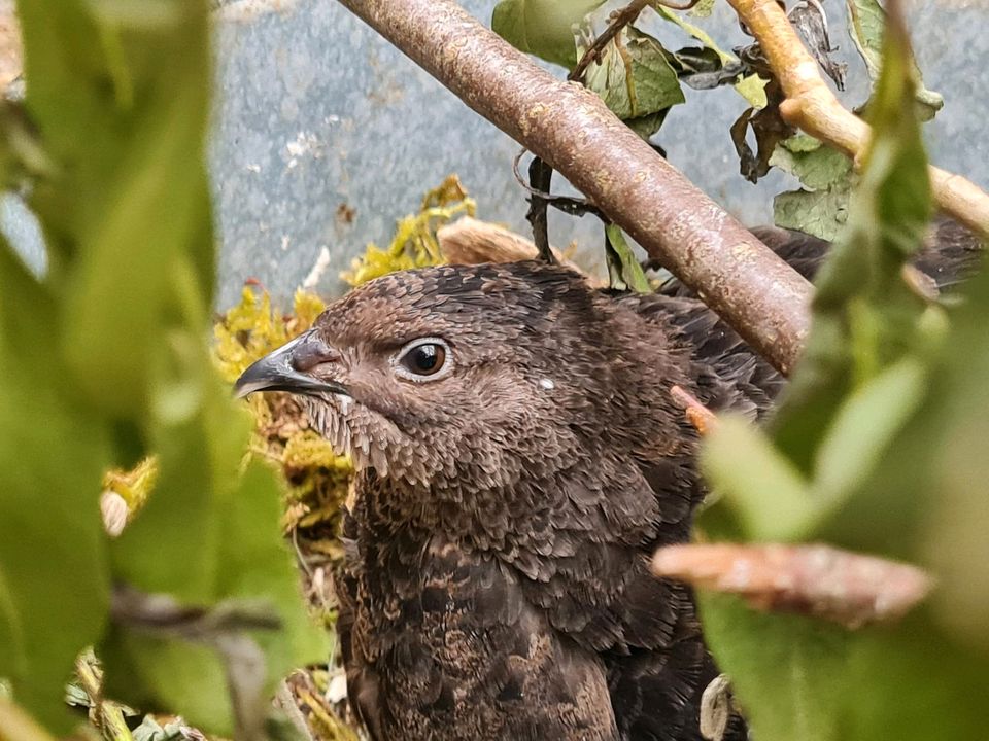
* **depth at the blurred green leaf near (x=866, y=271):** 146 mm
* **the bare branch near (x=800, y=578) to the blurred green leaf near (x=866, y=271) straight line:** 30 mm
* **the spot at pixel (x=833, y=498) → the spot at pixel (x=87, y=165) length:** 77 mm
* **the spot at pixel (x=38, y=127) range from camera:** 149 mm
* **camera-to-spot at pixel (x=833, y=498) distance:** 141 mm
